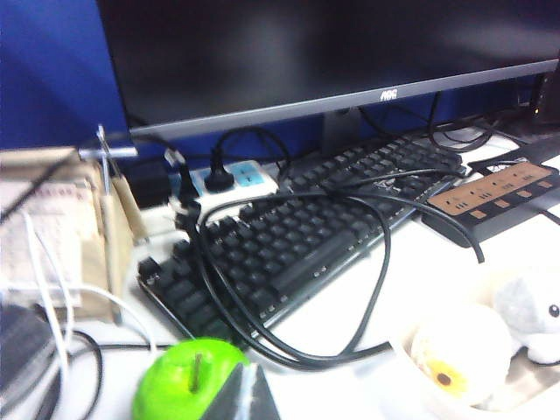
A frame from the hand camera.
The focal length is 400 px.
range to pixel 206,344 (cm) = 26.0
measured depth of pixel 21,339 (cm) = 30.2
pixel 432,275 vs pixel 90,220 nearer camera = pixel 90,220
